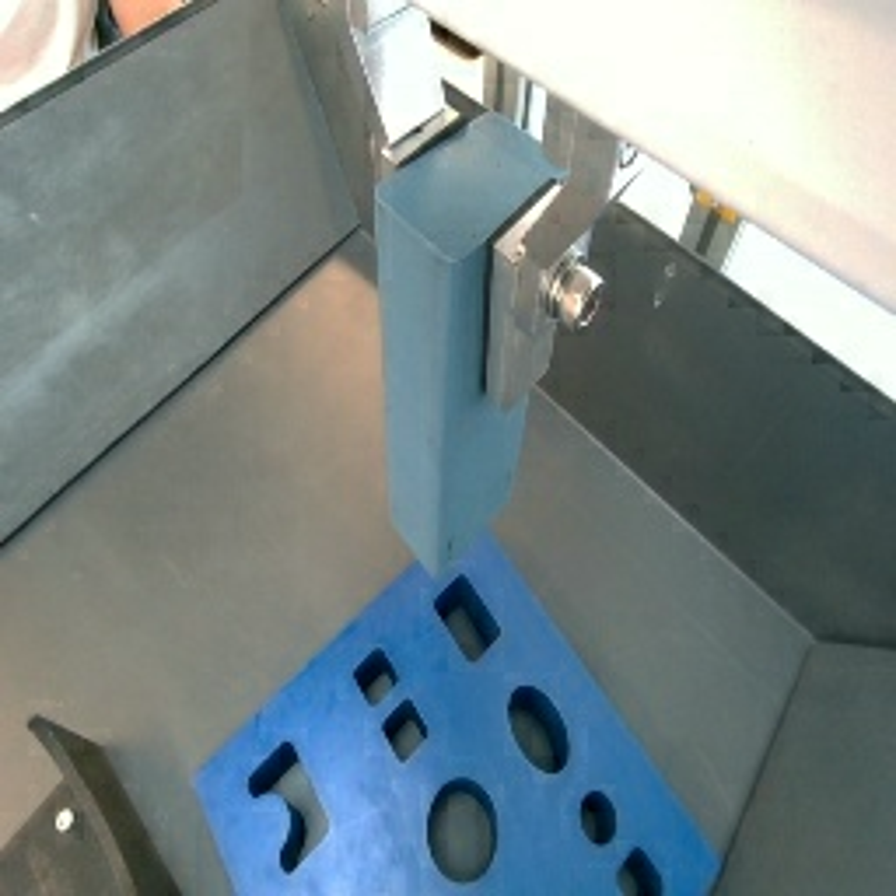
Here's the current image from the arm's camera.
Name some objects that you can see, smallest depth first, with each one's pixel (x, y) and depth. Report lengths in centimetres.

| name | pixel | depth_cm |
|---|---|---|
| black curved plastic part | [110, 848] | 31.2 |
| blue board with holes | [449, 736] | 34.8 |

